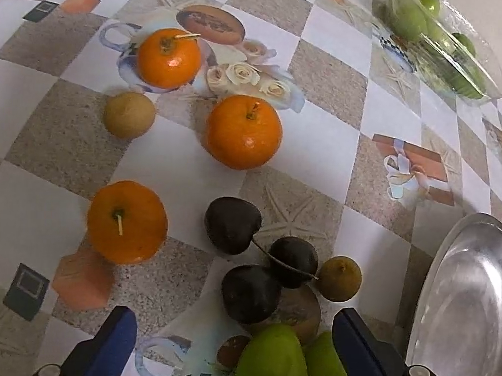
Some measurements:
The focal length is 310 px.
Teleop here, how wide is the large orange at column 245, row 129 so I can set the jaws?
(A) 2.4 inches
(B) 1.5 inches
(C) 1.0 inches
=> B
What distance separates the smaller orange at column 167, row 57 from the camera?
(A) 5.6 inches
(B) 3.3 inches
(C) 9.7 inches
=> A
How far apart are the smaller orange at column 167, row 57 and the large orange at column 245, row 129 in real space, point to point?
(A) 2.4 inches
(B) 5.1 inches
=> A
